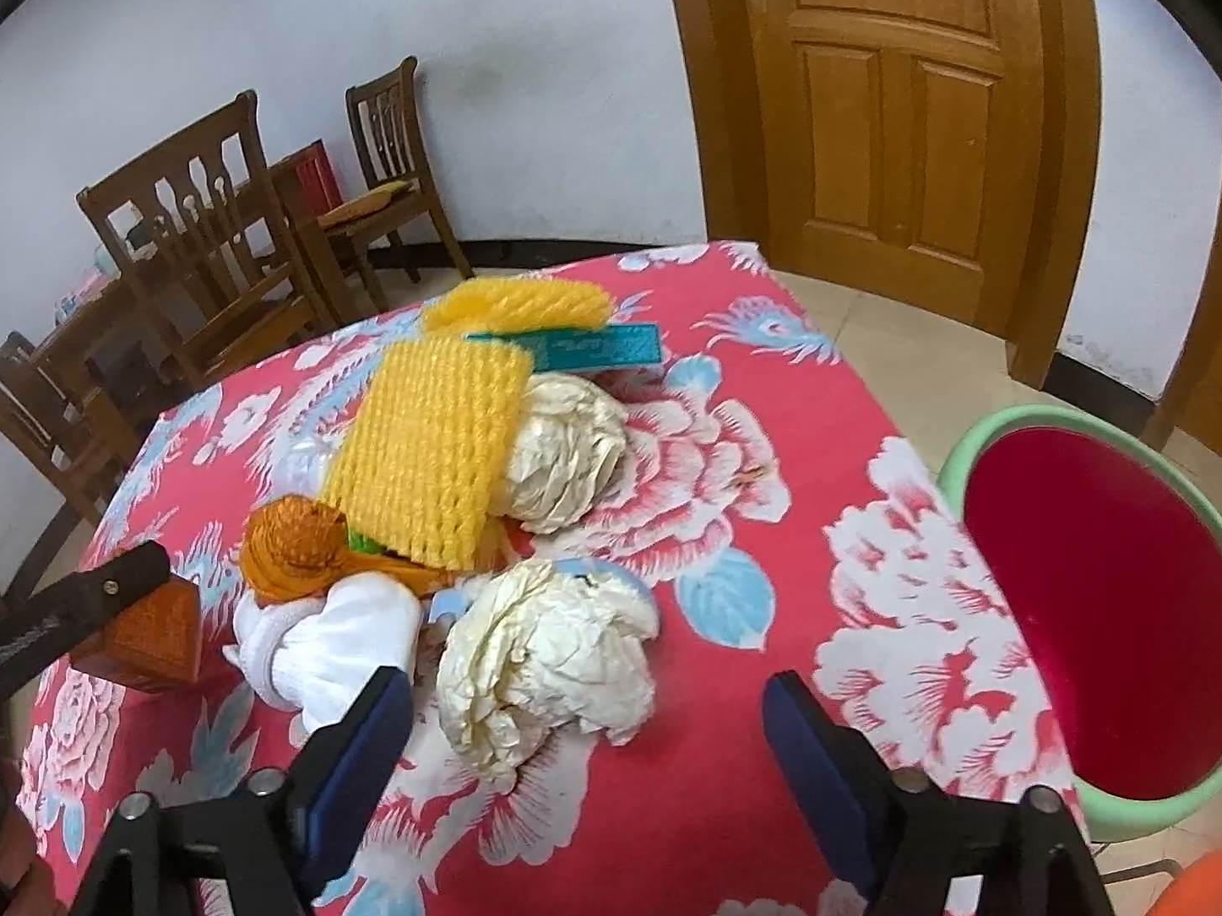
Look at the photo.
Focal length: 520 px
gripper opening for the crumpled cream paper ball near (546, 657)	45 millimeters.
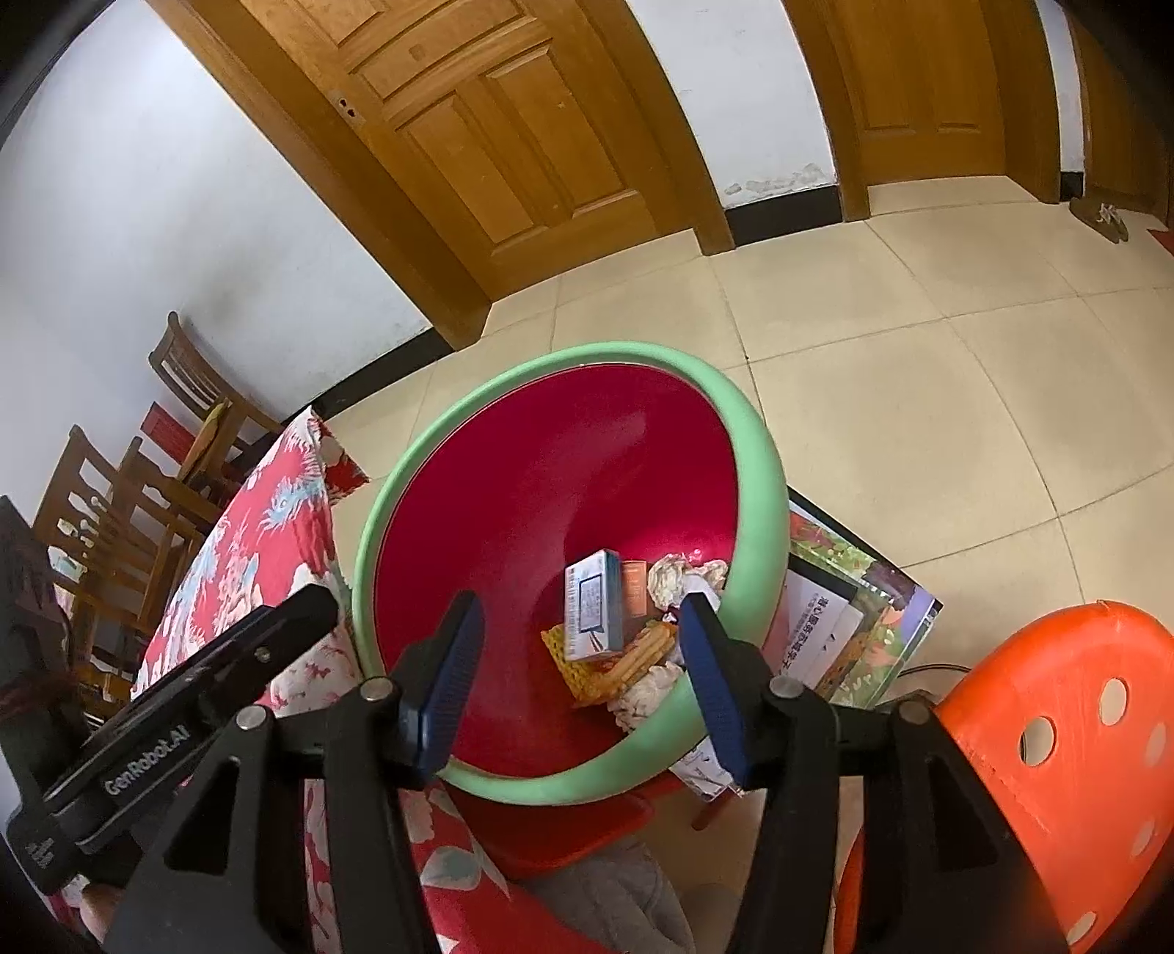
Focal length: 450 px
gripper opening for the white box near (594, 602)	52 millimeters.
